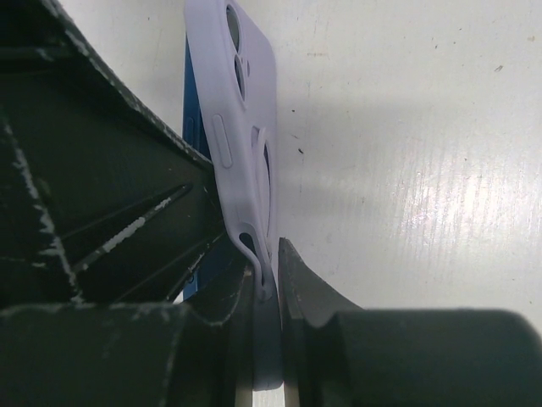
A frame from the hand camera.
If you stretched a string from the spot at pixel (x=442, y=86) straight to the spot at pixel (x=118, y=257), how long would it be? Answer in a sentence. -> The direct distance between the spot at pixel (x=442, y=86) and the spot at pixel (x=118, y=257) works out to 6.2 inches.
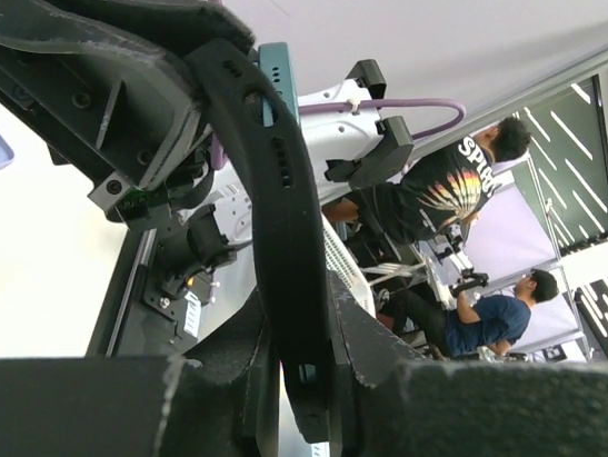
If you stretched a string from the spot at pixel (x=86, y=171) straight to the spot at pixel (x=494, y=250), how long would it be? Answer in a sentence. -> The direct distance between the spot at pixel (x=86, y=171) and the spot at pixel (x=494, y=250) works out to 165.0 inches.
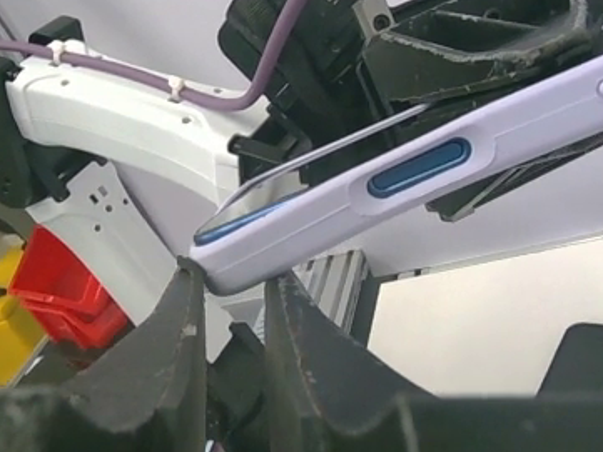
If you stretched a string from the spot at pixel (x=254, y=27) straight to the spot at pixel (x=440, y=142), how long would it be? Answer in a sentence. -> The direct distance between the spot at pixel (x=254, y=27) and the spot at pixel (x=440, y=142) works out to 7.5 inches.
